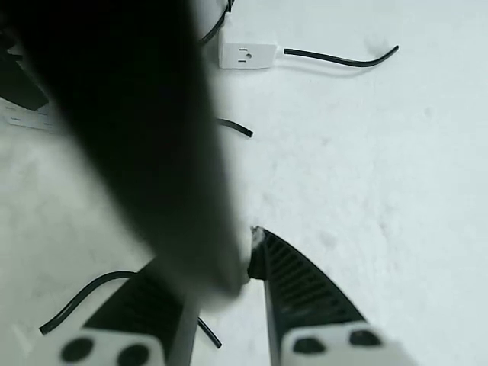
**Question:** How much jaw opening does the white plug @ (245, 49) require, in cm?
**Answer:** 3.5 centimetres

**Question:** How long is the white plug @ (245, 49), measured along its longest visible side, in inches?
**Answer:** 2.0 inches

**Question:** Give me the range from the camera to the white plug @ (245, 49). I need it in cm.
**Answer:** 29.3 centimetres

